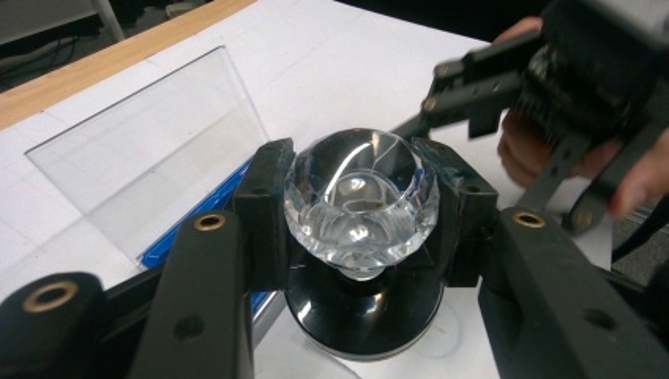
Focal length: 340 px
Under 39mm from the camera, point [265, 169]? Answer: no
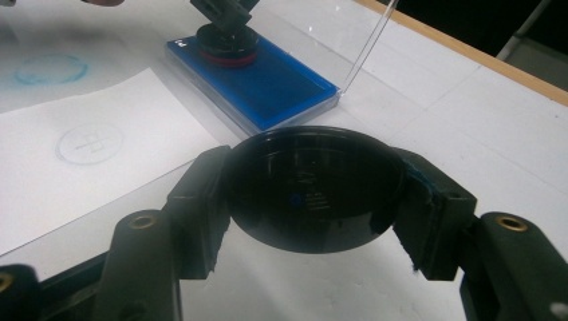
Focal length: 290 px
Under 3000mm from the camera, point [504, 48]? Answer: yes
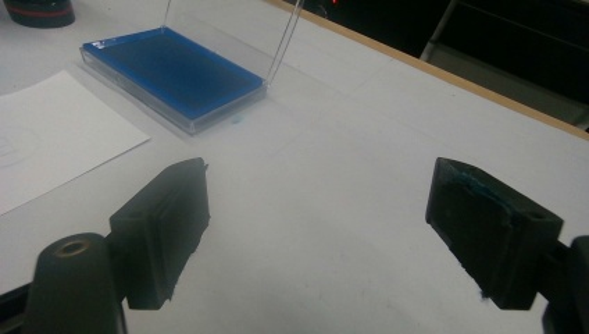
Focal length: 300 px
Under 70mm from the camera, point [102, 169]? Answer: no
